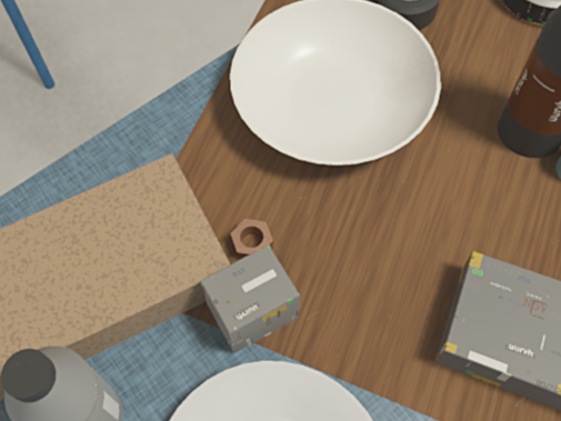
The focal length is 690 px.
Q: which one closer to camera, the box located at [77, 274] or the bottle located at [61, 400]? Answer in JSON.
A: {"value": "bottle"}
Q: How much more remote from the camera is point [272, 59] than point [33, 363]? In inches, please. Answer in JSON.
A: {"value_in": 10.3}
Q: I'd like the distance from the camera to point [426, 9]. In inches, please. Answer in JSON.
A: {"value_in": 26.8}
